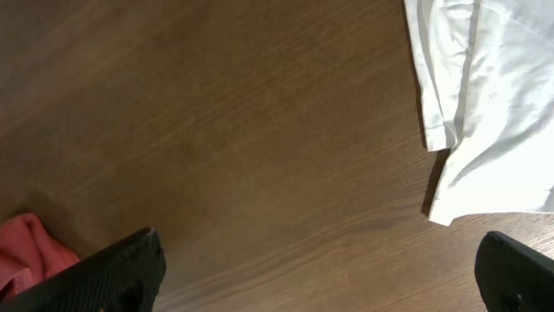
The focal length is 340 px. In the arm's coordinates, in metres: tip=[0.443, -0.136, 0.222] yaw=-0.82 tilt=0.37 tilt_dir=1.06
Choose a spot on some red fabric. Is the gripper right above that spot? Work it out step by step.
Red fabric: pixel (28, 258)
Spot straight below the gripper: (349, 139)
Error right in the picture ~ -0.350 m
Error up in the picture ~ -0.138 m
Picture right, in the arm's axes = (cos(yaw), sin(yaw)) = (cos(-0.82), sin(-0.82)) = (0.682, -0.731)
Picture up, in the arm's axes = (-sin(yaw), cos(yaw)) = (0.731, 0.682)
Move = error right * picture right + error up * picture up = -0.350 * (0.682, -0.731) + (-0.138) * (0.731, 0.682) = (-0.340, 0.162) m
Target = tip + move = (0.443, -0.136) + (-0.340, 0.162) = (0.103, 0.026) m
Length of the move = sqrt((-0.340)**2 + 0.162**2) = 0.377 m
Lined up (within 0.02 m)? 0.377 >= 0.02, so no
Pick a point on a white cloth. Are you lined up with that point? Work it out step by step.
White cloth: pixel (530, 6)
Spot straight below the gripper: (349, 139)
Error right in the picture ~ 0.152 m
Error up in the picture ~ 0.117 m
Picture right, in the arm's axes = (cos(yaw), sin(yaw)) = (cos(-0.82), sin(-0.82)) = (0.682, -0.731)
Picture up, in the arm's axes = (-sin(yaw), cos(yaw)) = (0.731, 0.682)
Move = error right * picture right + error up * picture up = 0.152 * (0.682, -0.731) + 0.117 * (0.731, 0.682) = (0.189, -0.031) m
Target = tip + move = (0.443, -0.136) + (0.189, -0.031) = (0.632, -0.167) m
Length of the move = sqrt(0.189**2 + (-0.031)**2) = 0.192 m
Lined up (within 0.02 m)? 0.192 >= 0.02, so no
